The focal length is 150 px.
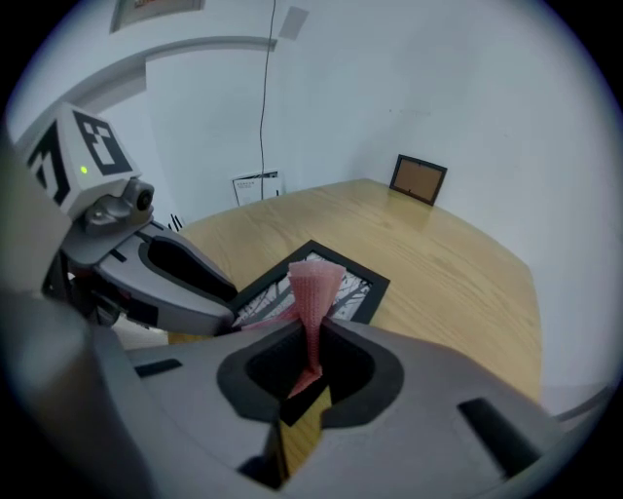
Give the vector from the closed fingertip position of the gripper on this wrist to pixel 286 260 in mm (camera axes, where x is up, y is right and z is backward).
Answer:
(36, -24, -65)

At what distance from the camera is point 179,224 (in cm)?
69.7

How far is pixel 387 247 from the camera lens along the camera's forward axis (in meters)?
0.207

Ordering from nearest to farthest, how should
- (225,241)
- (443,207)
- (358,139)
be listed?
1. (225,241)
2. (443,207)
3. (358,139)

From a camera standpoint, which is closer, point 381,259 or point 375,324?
point 375,324

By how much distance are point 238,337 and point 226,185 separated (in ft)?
3.076

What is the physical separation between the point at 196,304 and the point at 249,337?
44mm

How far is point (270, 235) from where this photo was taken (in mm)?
227

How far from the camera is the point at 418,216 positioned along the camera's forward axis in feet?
0.928

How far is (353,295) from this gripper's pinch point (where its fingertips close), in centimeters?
5.7

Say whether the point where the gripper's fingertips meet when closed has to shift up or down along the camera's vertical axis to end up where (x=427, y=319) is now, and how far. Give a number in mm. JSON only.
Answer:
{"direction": "down", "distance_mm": 23}

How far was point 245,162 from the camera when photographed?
74.8 centimetres

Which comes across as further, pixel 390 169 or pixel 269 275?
pixel 390 169

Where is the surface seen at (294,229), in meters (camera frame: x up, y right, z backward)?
(0.028, -0.031, -0.239)

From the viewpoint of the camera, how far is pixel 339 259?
169 millimetres

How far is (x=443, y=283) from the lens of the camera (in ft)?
0.505

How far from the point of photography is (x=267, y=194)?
814 millimetres

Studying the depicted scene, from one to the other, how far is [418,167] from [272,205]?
408mm

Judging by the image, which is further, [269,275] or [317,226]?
[317,226]

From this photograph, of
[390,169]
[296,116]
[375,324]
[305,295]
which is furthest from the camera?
[296,116]

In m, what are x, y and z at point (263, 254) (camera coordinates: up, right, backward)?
(-0.011, -0.068, -0.193)

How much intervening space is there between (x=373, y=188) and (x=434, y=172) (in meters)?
0.179

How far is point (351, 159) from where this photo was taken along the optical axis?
513 mm

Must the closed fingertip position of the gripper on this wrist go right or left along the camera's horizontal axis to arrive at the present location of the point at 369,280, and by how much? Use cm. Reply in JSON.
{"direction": "right", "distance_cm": 6.7}

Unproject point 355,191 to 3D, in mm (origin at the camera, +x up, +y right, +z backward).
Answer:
(151, 117, -380)

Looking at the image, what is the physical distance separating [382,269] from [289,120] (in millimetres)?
951

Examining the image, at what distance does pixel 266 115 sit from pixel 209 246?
0.868m
